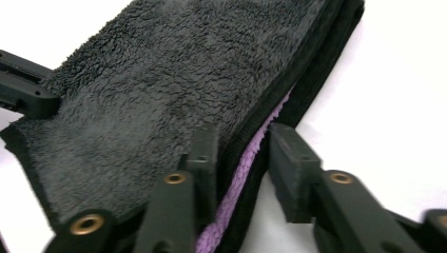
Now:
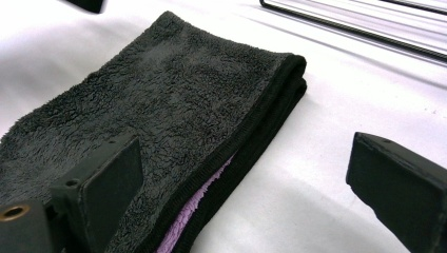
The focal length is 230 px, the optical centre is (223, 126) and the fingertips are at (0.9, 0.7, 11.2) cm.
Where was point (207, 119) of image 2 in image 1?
[254, 54]
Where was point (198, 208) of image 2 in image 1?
[260, 149]
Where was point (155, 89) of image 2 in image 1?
[186, 33]
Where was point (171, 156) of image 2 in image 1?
[219, 101]
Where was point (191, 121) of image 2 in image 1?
[235, 60]
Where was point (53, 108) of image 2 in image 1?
[74, 64]
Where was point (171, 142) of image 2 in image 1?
[216, 86]
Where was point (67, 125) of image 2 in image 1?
[97, 82]
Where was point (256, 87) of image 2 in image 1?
[308, 10]
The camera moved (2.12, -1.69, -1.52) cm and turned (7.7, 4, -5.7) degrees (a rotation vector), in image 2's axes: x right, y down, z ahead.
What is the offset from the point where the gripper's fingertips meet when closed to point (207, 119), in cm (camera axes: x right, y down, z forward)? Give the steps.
In image 1: (254, 54)
Lens distortion: small
Corrected for the turn = (254, 54) rotated by (-7.7, -4, 5.7) degrees = (242, 90)
Parallax in x = 242 - 207 = 35 px
Pixels from centre = 242 - 223 = 19 px
Depth = (focal length · move right - pixels from centre · move ahead) / parallax = (230 · 2.12 - 19 · (-1.52)) / 35 = (487.6 - (-28.88)) / 35 = 516.48 / 35 = 14.8 cm
Right of the camera = (x - centre x) · depth / focal length = (207 - 223) · 14.8 / 230 = -1.0 cm
Down from the camera = (y - centre y) · depth / focal length = (119 - 126) · 14.8 / 230 = -0.5 cm
From the fingertips = (right, down, depth) - fingertips = (-1.0, -0.5, 14.8) - (0.9, 0.7, 11.2) = (-1.9, -1.2, 3.6) cm
Would the fingertips close on that exact spot? no
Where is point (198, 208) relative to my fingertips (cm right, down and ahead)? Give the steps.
In image 1: (260, 149)
Lens distortion: small
Corrected for the turn = (260, 149) rotated by (-7.7, -4, 5.7) degrees = (240, 183)
Parallax in x = 240 - 198 = 42 px
Pixels from centre = 240 - 223 = 17 px
Depth = (focal length · move right - pixels from centre · move ahead) / parallax = (230 · 2.12 - 17 · (-1.52)) / 42 = (487.6 - (-25.84)) / 42 = 513.44 / 42 = 12.2 cm
Right of the camera = (x - centre x) · depth / focal length = (198 - 223) · 12.2 / 230 = -1.3 cm
Down from the camera = (y - centre y) · depth / focal length = (208 - 126) · 12.2 / 230 = 4.3 cm
From the fingertips = (right, down, depth) - fingertips = (-1.3, 4.3, 12.2) - (0.9, 0.7, 11.2) = (-2.2, 3.6, 1.0) cm
Would the fingertips close on that exact spot? no
